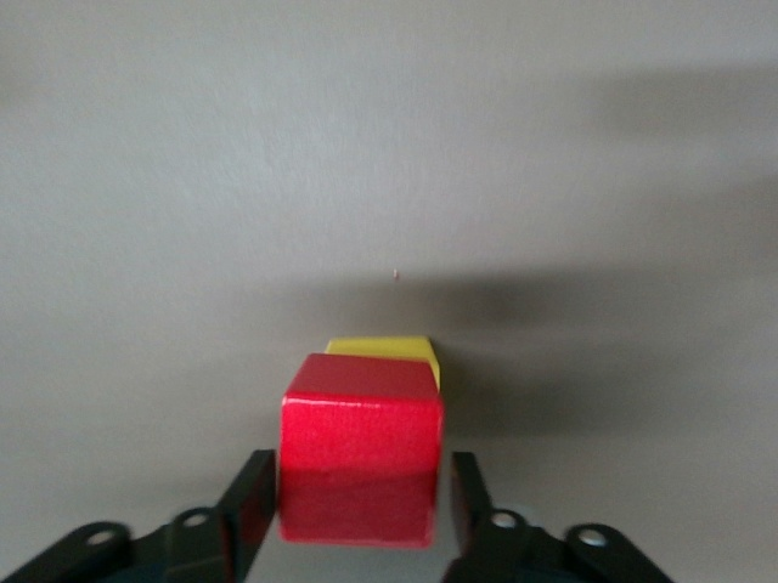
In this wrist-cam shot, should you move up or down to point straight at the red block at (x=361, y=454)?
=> up
